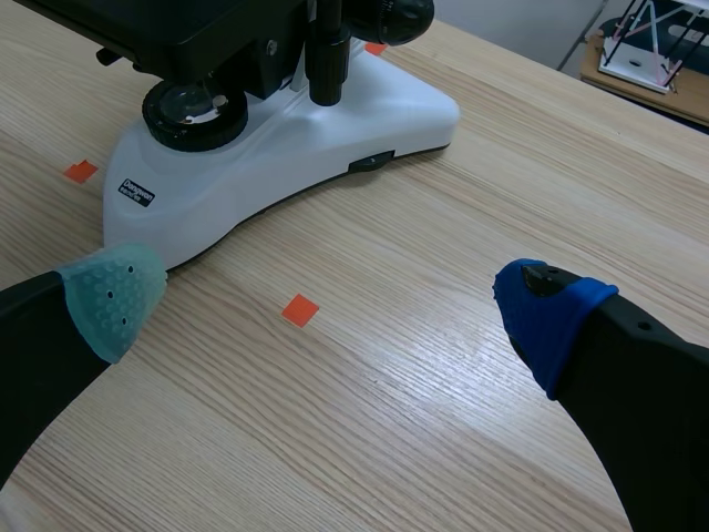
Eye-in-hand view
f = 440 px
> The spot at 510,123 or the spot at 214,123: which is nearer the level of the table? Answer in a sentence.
The one that's lower is the spot at 510,123.
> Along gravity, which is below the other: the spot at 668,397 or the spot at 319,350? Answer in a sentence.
The one that's lower is the spot at 319,350.
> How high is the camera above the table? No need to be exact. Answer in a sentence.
The lens's height over the table is 11 inches.
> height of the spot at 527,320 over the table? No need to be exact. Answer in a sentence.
The spot at 527,320 is 8 inches above the table.
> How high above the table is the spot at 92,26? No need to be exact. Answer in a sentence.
The spot at 92,26 is 7 inches above the table.
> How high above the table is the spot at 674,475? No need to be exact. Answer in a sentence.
Measured up from the table, the spot at 674,475 is at 9 inches.
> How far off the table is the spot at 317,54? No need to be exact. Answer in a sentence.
Relative to the table, the height of the spot at 317,54 is 5 inches.
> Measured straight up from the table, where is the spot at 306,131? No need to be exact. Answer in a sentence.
Relative to the table, the height of the spot at 306,131 is 2 inches.
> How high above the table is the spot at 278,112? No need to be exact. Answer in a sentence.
The spot at 278,112 is 3 inches above the table.
